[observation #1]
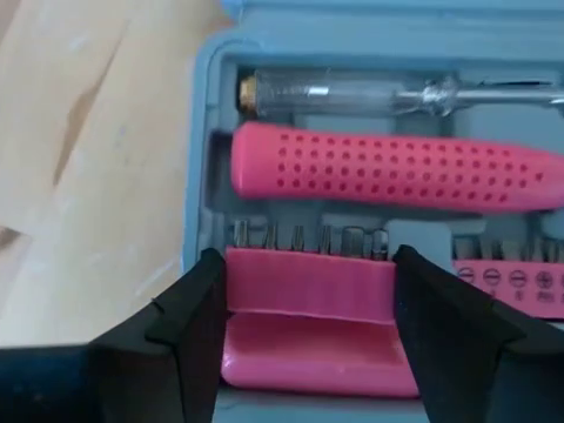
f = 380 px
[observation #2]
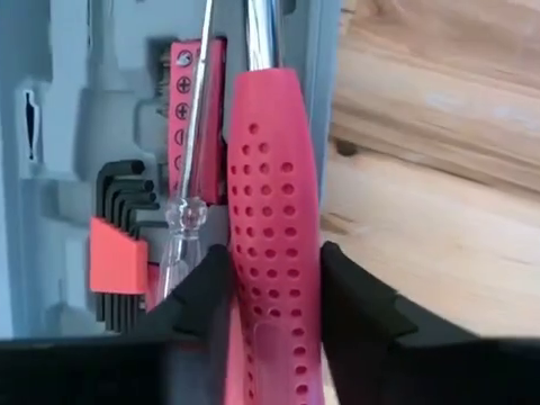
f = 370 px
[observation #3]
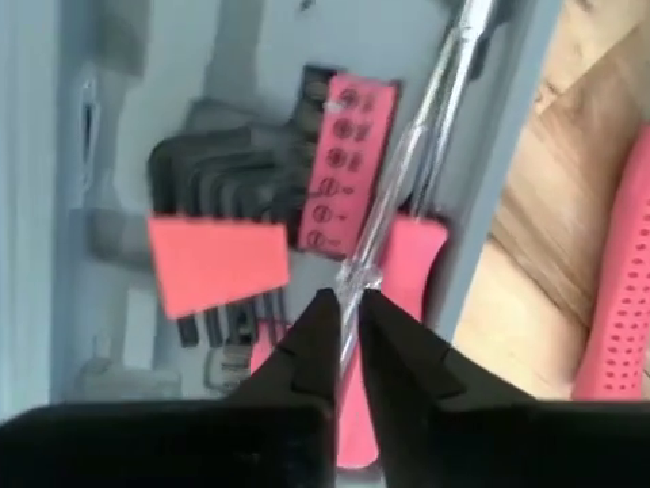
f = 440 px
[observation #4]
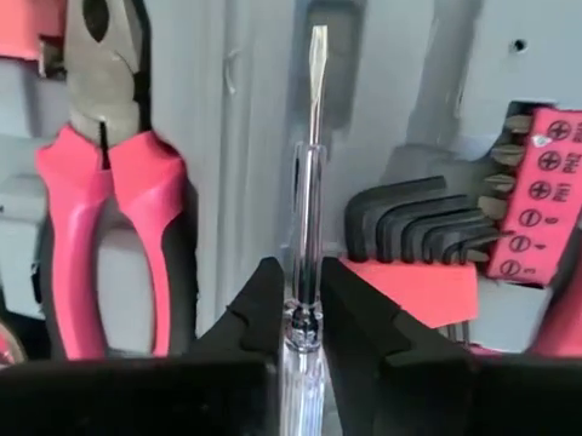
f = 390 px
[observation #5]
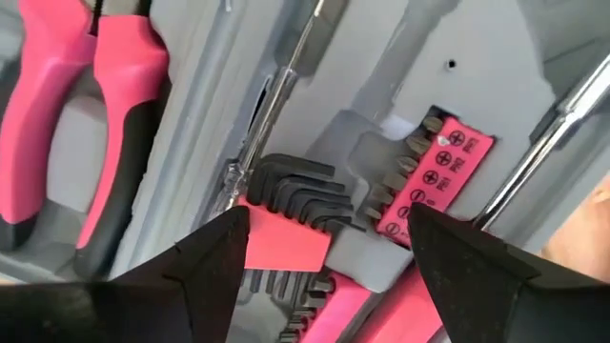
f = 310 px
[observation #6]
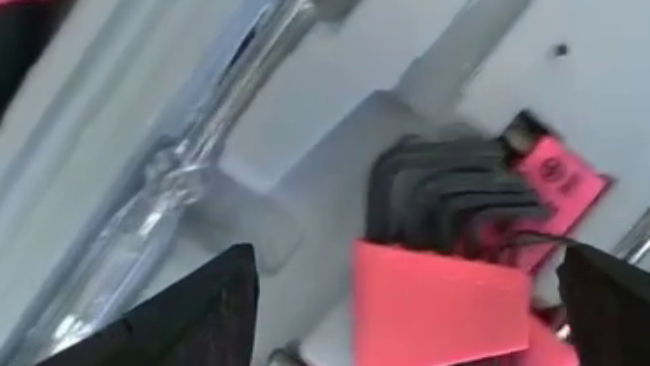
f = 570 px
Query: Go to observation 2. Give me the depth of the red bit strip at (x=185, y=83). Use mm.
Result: Roughly 111 millimetres from the viewpoint.
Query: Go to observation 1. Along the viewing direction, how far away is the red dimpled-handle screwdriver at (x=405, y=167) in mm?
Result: 120 millimetres from the camera.
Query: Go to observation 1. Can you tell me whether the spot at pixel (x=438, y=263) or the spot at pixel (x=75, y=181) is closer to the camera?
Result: The spot at pixel (x=438, y=263), it seems.
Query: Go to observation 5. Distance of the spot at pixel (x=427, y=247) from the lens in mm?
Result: It's 93 millimetres away.
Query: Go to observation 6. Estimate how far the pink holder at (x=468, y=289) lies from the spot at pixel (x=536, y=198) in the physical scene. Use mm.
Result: Looks like 25 millimetres.
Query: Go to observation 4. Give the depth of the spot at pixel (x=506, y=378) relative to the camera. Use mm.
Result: 38 millimetres, roughly.
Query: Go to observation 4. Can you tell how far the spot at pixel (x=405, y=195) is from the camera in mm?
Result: Looks like 113 millimetres.
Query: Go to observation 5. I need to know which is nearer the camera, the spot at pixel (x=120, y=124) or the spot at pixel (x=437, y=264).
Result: The closer one is the spot at pixel (x=437, y=264).
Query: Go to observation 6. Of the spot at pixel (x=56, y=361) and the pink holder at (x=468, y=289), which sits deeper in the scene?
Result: The pink holder at (x=468, y=289), by depth.
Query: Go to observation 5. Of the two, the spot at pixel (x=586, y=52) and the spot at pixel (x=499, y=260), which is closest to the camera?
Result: Pretty sure it's the spot at pixel (x=499, y=260).
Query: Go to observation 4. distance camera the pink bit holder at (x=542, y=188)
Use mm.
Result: The depth is 103 millimetres.
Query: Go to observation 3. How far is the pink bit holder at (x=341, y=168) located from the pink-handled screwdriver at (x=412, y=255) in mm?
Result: It's about 32 millimetres.
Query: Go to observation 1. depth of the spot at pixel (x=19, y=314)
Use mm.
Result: 143 millimetres from the camera.
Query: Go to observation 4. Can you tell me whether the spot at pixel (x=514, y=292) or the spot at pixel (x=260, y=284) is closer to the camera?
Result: I'd say the spot at pixel (x=260, y=284).
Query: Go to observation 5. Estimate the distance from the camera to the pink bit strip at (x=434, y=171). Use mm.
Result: That's 105 millimetres.
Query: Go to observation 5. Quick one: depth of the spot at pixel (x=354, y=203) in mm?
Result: Estimated at 116 millimetres.
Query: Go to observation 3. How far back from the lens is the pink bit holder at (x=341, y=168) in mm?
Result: Depth: 128 millimetres.
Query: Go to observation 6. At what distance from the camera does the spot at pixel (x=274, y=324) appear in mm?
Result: It's roughly 135 millimetres from the lens.
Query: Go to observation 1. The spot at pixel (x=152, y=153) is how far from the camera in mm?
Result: 152 millimetres, roughly.
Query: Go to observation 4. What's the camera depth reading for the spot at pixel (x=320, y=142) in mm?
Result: Roughly 109 millimetres.
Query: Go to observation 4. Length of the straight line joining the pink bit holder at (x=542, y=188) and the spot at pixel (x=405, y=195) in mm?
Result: It comes to 33 millimetres.
